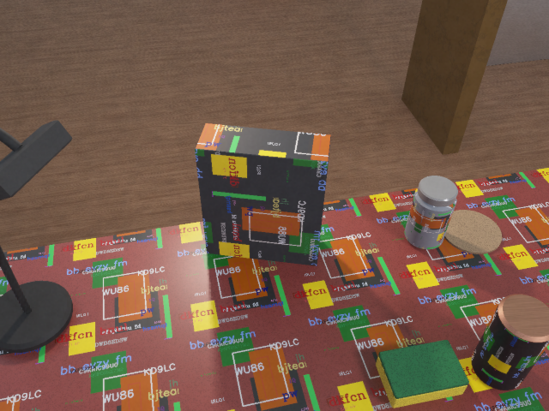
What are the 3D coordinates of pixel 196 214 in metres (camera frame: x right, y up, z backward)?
(-0.284, -0.033, -1.906)

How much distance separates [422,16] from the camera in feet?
7.086

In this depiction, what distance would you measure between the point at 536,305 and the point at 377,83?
6.871 ft

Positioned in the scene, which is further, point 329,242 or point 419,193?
point 329,242

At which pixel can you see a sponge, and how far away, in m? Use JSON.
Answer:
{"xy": [421, 373], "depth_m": 0.650}

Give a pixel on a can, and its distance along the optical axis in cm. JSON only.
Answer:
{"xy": [512, 342], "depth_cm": 59.9}

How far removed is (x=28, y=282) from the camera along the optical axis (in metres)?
0.758

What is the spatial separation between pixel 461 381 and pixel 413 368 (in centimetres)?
5.7

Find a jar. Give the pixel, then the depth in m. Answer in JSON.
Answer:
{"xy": [431, 211], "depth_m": 0.776}

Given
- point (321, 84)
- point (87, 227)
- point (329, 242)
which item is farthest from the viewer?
point (321, 84)

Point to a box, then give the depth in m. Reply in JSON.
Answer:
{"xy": [262, 192], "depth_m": 0.718}

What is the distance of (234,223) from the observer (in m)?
0.768

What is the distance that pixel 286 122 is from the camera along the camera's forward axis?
91.53 inches

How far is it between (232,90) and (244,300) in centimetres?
188.7

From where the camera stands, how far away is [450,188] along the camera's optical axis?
778mm

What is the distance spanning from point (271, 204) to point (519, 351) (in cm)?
35.5

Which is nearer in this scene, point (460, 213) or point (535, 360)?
point (535, 360)

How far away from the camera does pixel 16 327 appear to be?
2.310 ft

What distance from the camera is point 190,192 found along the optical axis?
1.991 metres

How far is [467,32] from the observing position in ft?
6.117

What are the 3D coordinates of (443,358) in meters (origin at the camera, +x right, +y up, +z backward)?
(0.214, -0.194, -0.666)
